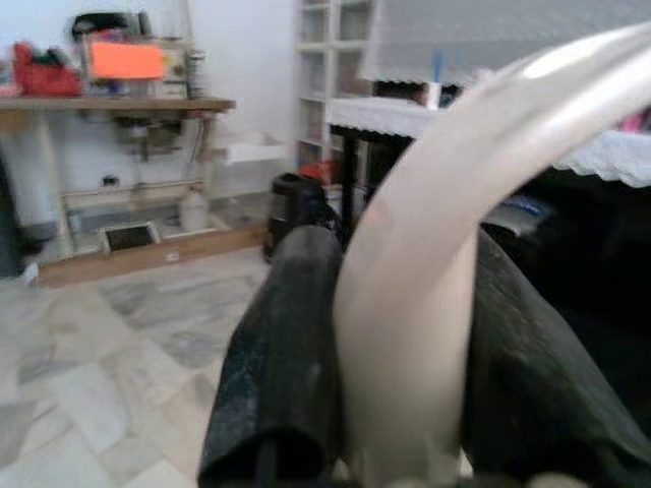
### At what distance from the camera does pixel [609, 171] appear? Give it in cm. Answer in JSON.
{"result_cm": 97.9}

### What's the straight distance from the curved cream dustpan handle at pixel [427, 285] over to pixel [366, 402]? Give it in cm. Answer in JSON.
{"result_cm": 3.1}

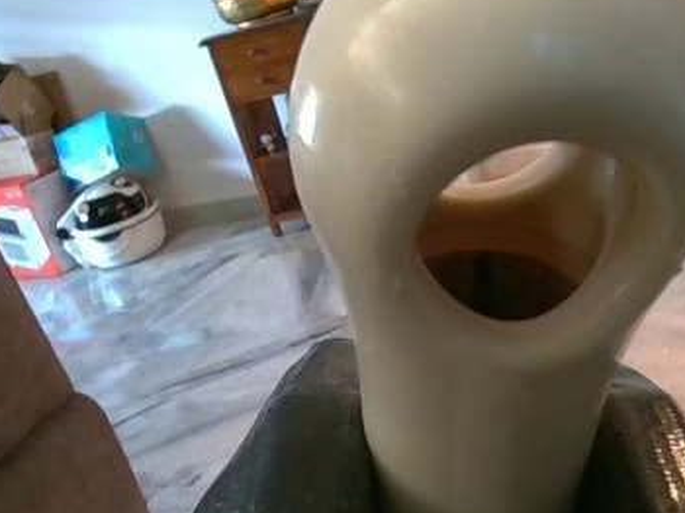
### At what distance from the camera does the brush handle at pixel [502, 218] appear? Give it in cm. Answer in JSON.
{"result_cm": 6.8}

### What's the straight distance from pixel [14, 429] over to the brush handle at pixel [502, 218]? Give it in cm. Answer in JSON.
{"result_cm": 94.1}

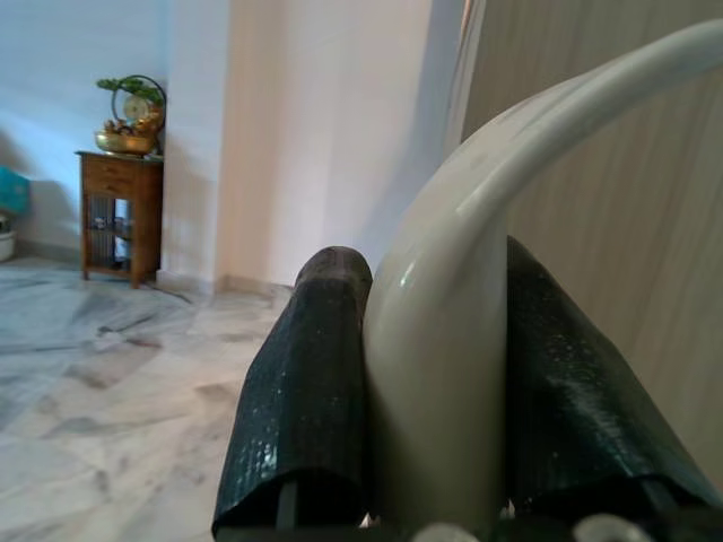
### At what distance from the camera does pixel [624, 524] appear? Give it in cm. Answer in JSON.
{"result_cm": 6.2}

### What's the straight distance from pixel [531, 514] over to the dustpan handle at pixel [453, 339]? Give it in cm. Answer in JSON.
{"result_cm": 3.7}

